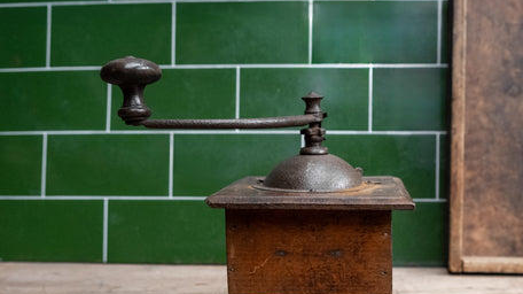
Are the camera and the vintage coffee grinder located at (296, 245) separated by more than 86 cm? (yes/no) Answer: no
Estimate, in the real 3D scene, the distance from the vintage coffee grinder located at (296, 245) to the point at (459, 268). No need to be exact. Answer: around 26 cm
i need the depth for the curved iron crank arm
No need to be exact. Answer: around 51 cm
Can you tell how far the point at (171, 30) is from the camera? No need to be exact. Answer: around 78 cm
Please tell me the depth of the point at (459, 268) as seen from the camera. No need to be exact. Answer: around 75 cm
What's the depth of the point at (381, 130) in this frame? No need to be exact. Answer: around 78 cm
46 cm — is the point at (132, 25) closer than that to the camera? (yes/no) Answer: no
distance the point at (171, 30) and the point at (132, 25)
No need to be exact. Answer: around 4 cm
